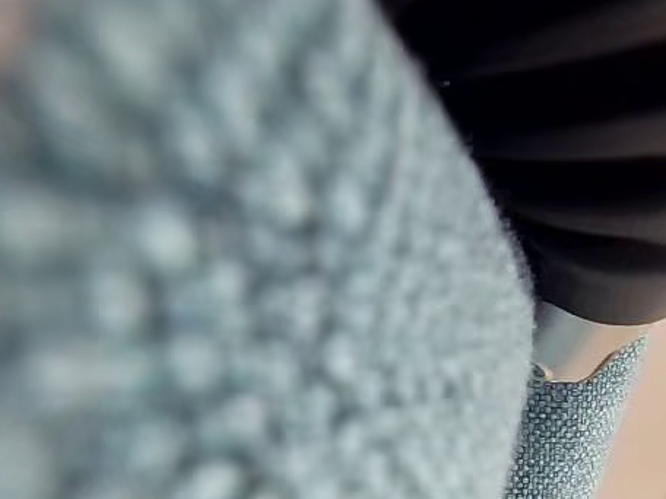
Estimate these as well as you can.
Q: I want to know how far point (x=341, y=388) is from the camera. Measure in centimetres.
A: about 6.6cm
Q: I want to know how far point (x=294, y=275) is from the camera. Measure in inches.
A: about 2.5in
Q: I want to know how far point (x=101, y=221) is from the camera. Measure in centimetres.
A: about 5.5cm
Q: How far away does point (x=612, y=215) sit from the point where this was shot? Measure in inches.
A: about 2.8in
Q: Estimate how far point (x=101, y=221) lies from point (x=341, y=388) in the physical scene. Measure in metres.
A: about 0.038m
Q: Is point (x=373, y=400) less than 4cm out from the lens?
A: nope
